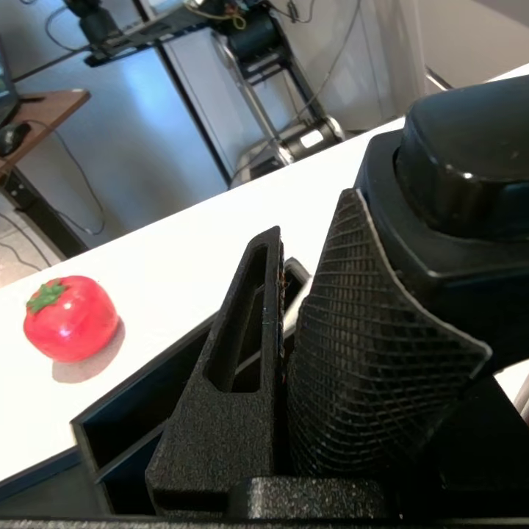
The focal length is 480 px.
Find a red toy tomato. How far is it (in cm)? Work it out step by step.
Pixel: (69, 319)
Opposite edges: (39, 350), (102, 287)
Size in pixels = √((102 − 39)² + (350 − 287)²) = 89 px
Actual size ≈ 7.3 cm
Distance from the camera = focal length × actual size ÷ size in pixels = 480 × 7.3 ÷ 89 = 39.4 cm
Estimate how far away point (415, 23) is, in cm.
122.7
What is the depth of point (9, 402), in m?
0.433
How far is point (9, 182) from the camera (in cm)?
126.1
